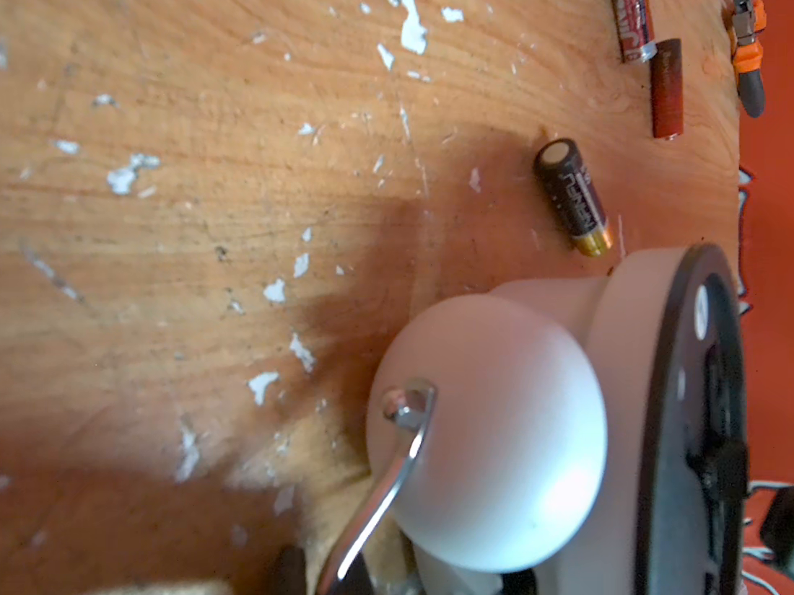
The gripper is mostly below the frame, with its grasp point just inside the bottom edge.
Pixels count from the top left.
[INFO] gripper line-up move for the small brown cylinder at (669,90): right by 0.18 meters / up by 0.06 meters
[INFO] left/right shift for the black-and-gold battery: right by 0.08 meters
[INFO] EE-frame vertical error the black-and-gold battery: up by 0.05 meters
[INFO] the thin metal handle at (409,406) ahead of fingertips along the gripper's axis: 0.01 meters
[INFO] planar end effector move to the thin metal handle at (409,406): right by 0.01 meters / up by 0.03 meters
